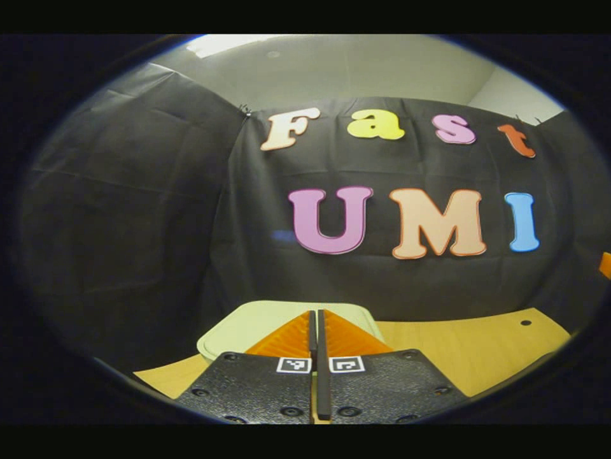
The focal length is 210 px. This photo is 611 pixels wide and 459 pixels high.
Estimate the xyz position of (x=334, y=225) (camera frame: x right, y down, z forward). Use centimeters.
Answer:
(10.1, -1.4, 69.3)

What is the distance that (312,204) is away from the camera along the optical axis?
0.73 m

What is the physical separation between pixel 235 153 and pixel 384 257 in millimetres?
879

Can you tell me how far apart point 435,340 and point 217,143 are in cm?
131.2

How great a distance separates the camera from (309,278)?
740 mm

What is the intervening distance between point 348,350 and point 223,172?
37.98 inches

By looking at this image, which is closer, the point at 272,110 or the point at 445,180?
the point at 445,180

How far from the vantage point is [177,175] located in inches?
24.79

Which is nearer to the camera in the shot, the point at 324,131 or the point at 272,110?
the point at 324,131

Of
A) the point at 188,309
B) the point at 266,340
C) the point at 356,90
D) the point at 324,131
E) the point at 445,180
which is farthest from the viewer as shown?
the point at 356,90

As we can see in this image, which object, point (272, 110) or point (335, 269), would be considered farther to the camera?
point (272, 110)

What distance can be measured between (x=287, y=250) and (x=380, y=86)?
3.961 feet

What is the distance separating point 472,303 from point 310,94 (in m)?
1.56

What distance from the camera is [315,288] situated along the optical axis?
73.6 centimetres

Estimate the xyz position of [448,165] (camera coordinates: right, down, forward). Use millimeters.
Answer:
(517, -270, 562)

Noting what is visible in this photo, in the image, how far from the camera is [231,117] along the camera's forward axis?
880mm

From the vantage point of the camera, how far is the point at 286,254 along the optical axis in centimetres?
76.5

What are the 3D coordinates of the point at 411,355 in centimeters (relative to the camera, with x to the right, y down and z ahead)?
(4.7, 6.5, 6.4)

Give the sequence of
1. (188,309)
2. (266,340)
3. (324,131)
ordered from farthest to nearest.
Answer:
(324,131)
(188,309)
(266,340)

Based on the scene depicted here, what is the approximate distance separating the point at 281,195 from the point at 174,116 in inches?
24.25

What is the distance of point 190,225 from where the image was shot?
2.320 ft

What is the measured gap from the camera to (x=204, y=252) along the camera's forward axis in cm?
77.7

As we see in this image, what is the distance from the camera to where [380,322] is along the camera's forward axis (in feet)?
2.17
